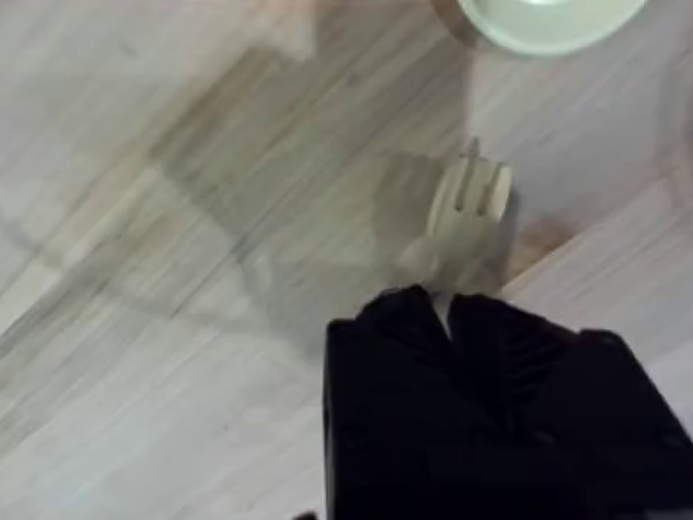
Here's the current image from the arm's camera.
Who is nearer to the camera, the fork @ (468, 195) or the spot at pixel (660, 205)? the fork @ (468, 195)
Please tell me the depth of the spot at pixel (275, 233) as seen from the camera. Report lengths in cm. about 22.6 centimeters
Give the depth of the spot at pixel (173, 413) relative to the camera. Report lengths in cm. about 26.6 centimeters
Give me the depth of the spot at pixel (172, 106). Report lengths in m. about 0.198 meters
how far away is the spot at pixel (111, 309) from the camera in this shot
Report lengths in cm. about 23.5 centimeters
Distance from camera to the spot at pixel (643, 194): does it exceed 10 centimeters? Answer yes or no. yes
